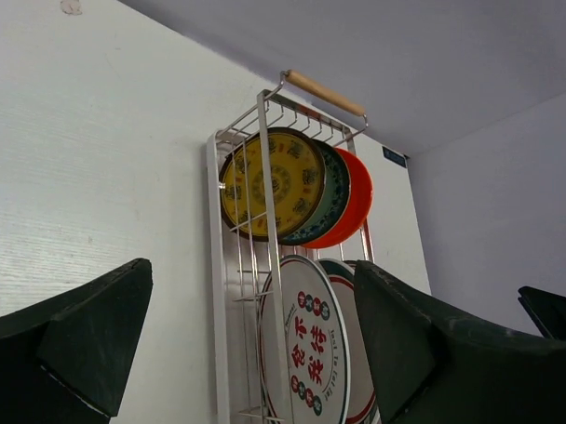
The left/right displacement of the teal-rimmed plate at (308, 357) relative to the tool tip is 51 millimetres right.
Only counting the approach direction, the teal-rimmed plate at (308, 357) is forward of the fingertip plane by 53 millimetres.
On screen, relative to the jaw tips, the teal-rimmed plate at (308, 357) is lower.
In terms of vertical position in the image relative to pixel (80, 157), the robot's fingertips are further down.
